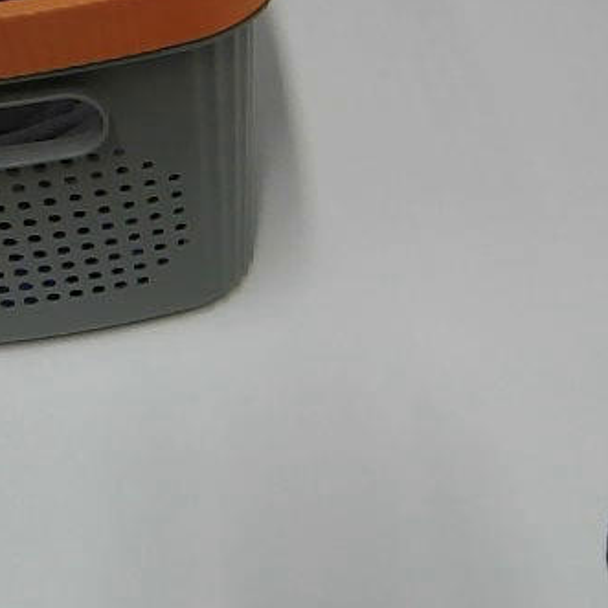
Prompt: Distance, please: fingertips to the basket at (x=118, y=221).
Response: 277mm

